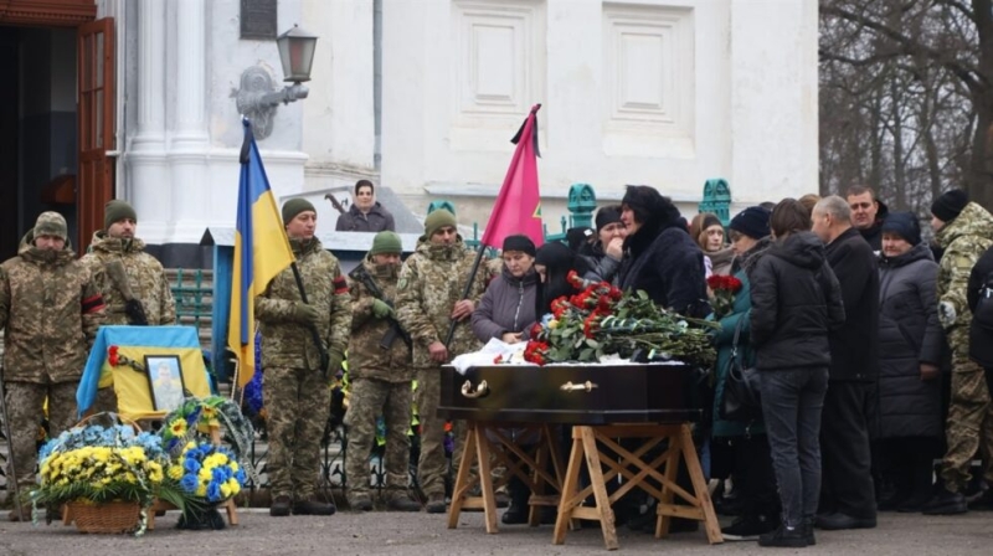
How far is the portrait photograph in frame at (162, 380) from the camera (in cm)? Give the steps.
Edge pixels: (159, 354), (170, 411)
Real size ≈ 36.9 cm
Size in pixels = √((170 − 159)² + (411 − 354)²) = 58 px
Focal length ≈ 2260 px
Distance = focal length × real size ÷ size in pixels = 2260 × 36.9 ÷ 58 = 1437.8 cm
